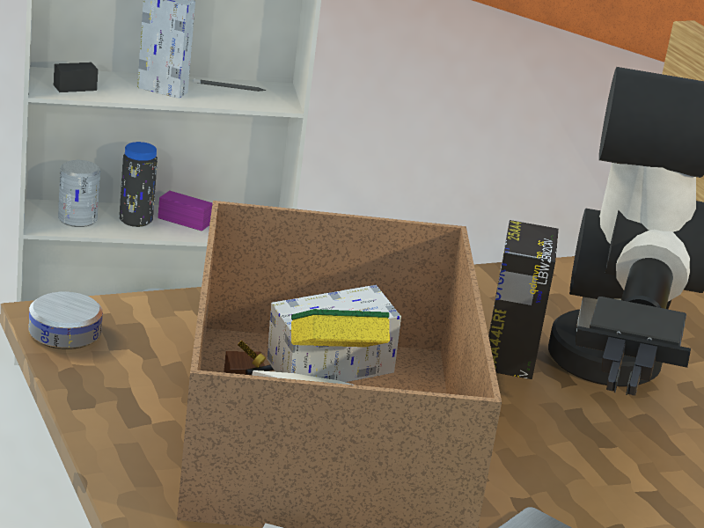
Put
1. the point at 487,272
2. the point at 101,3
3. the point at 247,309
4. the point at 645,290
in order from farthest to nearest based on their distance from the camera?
the point at 101,3 → the point at 487,272 → the point at 247,309 → the point at 645,290

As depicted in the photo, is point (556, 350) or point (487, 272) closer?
point (556, 350)

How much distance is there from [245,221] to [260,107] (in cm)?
111.1

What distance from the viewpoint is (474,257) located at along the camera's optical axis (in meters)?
3.82

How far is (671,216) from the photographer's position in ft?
6.11

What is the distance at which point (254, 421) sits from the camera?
5.120 feet

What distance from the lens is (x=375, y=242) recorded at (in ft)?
6.28

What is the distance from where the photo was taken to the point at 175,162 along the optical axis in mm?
3161

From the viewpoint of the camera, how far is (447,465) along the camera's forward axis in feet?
5.21

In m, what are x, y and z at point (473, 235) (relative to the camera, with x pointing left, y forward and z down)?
(-0.294, 3.929, -0.069)

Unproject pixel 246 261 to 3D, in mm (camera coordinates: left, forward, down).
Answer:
(125, 1922, -3)

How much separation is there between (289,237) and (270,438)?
15.55 inches

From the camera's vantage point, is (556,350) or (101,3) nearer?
(556,350)

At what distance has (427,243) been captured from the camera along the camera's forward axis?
6.289 ft

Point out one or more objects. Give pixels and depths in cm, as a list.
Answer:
- box (522, 297): 190.7 cm
- sponge (340, 328): 165.6 cm

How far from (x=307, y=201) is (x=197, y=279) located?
2.486ft

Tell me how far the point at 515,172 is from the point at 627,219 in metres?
2.46

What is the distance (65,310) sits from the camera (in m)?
1.89
